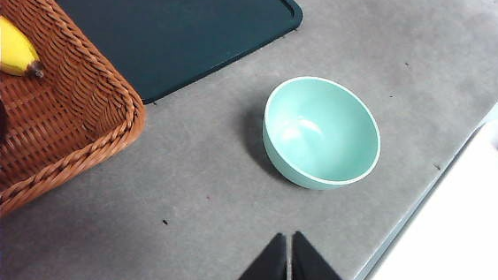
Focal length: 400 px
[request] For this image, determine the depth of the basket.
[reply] The basket sits 35.4 centimetres from the camera.
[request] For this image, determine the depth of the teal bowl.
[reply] The teal bowl sits 44.9 centimetres from the camera.
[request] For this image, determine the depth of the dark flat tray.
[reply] The dark flat tray sits 45.8 centimetres from the camera.
